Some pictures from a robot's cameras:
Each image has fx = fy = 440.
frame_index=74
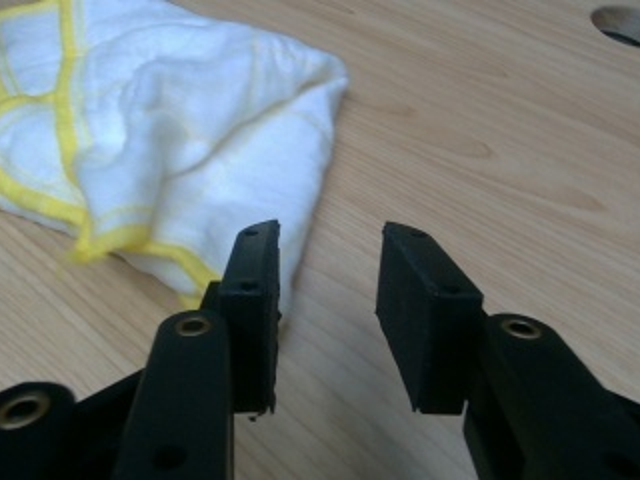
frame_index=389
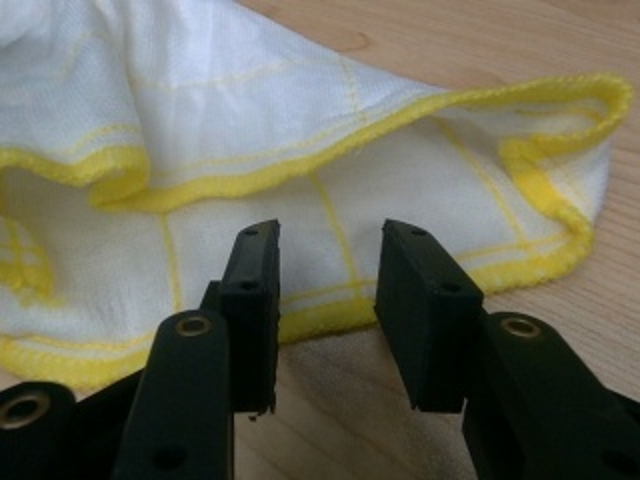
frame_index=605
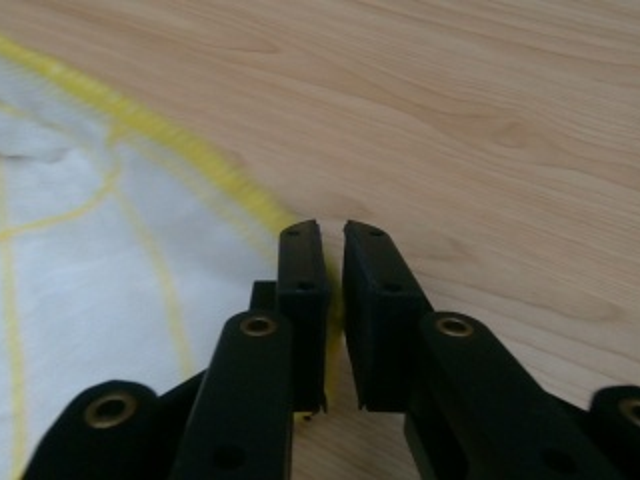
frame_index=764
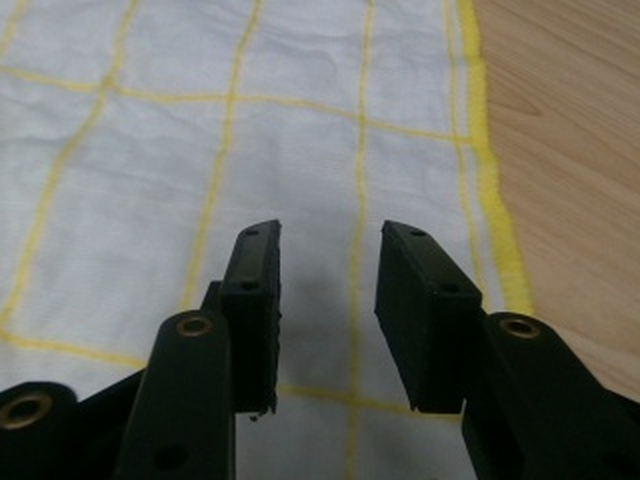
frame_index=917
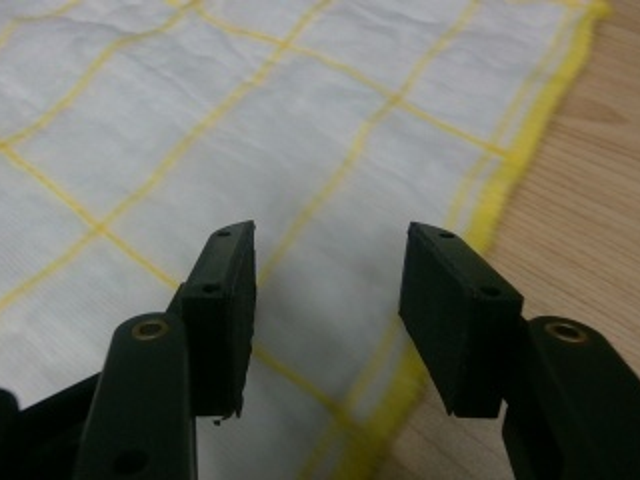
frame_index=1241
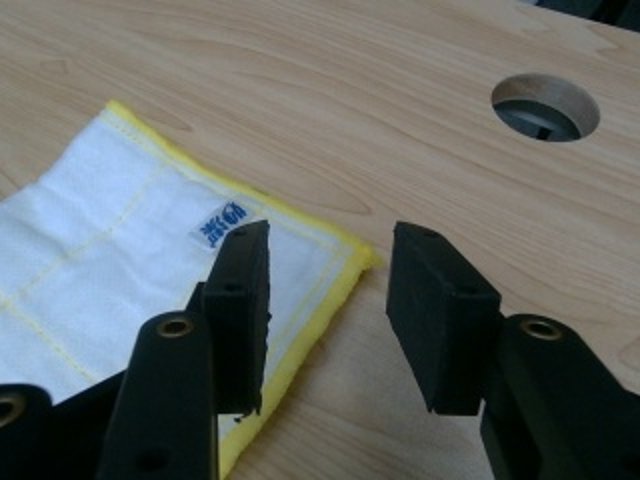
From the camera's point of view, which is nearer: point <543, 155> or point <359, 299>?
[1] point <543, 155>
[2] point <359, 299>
[2]
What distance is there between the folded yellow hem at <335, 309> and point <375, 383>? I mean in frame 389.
2.0 centimeters.
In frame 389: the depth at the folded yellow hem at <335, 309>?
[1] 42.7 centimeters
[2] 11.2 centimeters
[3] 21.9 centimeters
[2]
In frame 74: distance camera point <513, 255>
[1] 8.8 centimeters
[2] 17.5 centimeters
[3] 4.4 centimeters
[2]
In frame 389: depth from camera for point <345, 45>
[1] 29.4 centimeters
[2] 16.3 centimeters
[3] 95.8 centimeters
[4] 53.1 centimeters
[2]
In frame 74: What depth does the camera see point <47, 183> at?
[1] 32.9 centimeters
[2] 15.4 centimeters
[2]
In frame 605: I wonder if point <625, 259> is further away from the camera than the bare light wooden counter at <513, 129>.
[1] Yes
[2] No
[2]
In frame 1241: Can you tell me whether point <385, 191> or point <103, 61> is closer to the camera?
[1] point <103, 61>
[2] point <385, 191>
[2]
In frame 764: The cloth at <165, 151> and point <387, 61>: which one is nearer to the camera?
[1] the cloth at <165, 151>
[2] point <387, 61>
[1]
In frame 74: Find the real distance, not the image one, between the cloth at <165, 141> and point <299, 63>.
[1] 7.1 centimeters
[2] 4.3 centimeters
[1]
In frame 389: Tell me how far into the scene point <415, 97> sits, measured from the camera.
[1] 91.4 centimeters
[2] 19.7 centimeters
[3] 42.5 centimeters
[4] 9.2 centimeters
[4]
